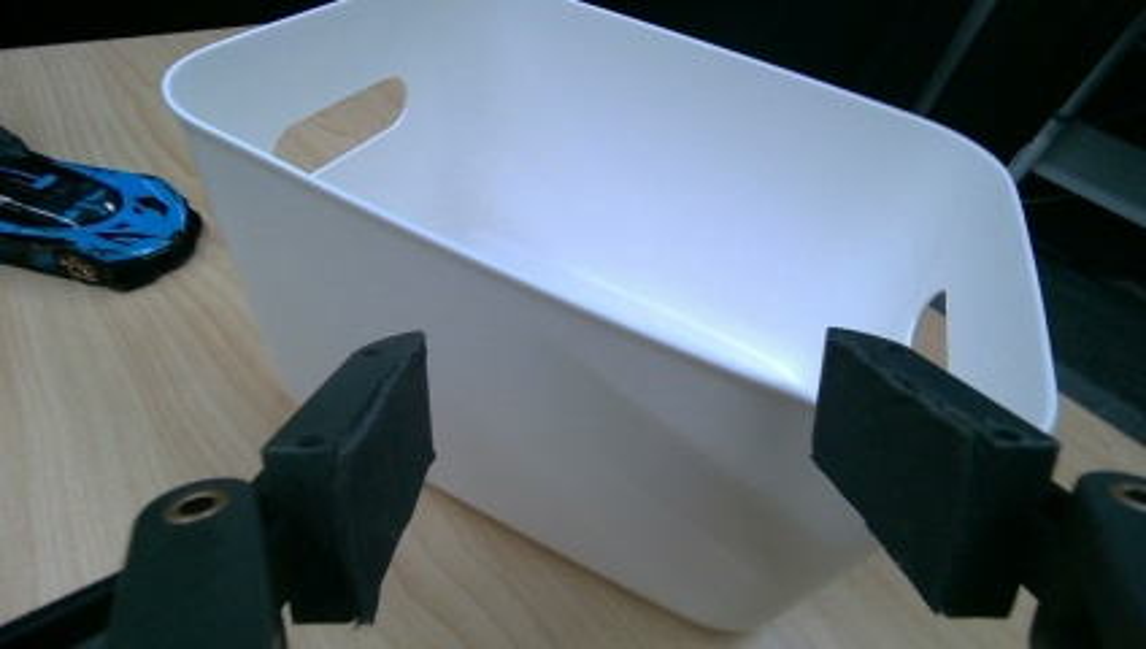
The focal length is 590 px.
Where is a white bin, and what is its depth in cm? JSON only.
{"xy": [650, 244], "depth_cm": 33.9}
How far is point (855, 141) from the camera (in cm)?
26.5
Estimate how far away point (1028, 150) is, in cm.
151.8
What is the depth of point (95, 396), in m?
0.262
